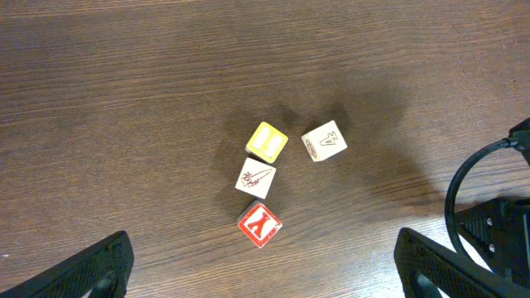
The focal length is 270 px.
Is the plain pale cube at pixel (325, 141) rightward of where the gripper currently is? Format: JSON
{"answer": true}

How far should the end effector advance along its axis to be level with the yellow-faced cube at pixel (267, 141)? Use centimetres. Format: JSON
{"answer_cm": 16.0}

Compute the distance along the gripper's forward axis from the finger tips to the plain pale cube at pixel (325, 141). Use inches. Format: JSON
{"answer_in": 6.5}

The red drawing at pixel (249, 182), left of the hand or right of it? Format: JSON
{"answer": "left"}

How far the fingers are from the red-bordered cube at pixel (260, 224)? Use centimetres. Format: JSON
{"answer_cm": 15.4}

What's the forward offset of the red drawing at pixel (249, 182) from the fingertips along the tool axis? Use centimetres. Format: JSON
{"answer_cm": 13.8}

